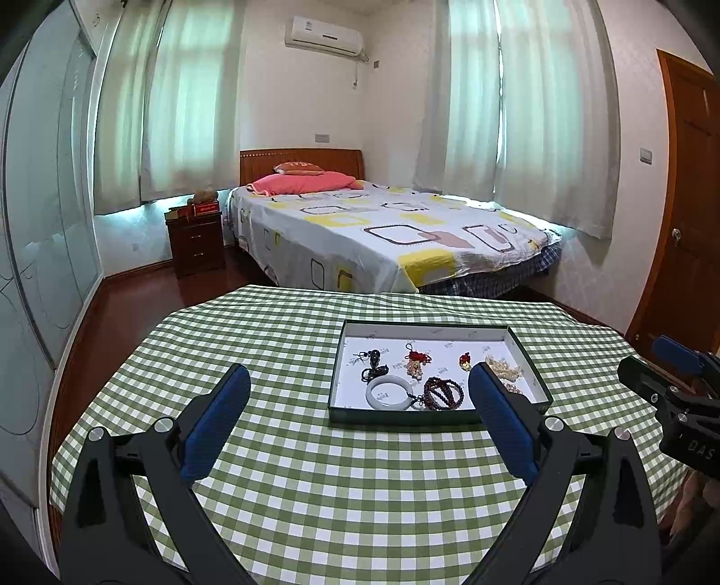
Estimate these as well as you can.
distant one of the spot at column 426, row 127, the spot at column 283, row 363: spot at column 426, row 127
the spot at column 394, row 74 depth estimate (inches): 85.5
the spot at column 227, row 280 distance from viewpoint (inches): 74.9
